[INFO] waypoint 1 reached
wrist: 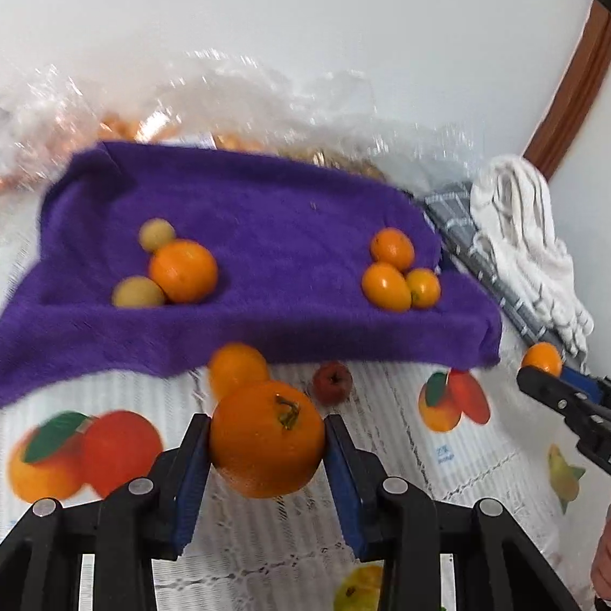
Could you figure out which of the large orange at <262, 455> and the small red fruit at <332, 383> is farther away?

The small red fruit is the farther one.

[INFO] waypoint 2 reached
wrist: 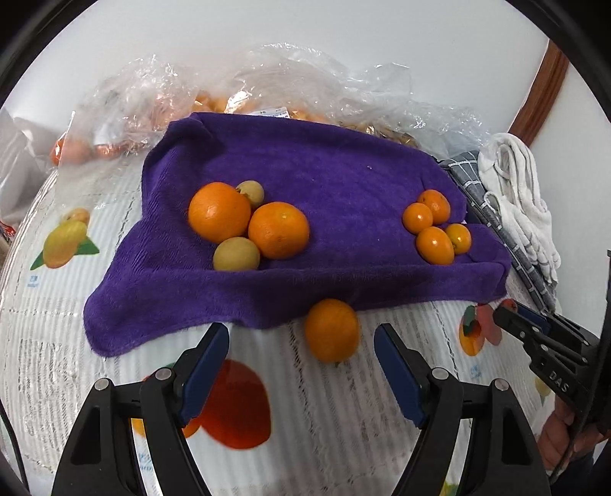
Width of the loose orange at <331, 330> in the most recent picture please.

Best guess: 3.0cm.

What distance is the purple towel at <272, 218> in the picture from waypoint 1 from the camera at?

About 28.1cm from the camera.

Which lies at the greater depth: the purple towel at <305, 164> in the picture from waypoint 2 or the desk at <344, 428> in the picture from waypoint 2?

The purple towel is the farther one.

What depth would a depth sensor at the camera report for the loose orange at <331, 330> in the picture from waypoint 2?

11.8cm.

